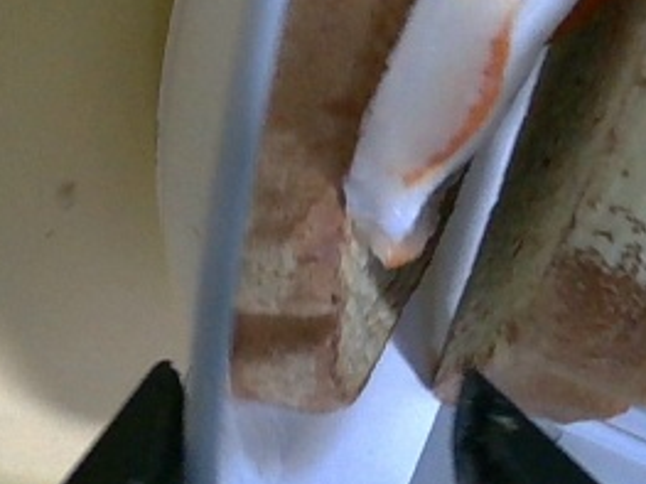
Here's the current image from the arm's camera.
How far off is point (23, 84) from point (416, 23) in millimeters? About 57 millimetres.
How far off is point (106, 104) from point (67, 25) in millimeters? About 16 millimetres.
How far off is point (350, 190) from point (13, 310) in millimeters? About 65 millimetres.
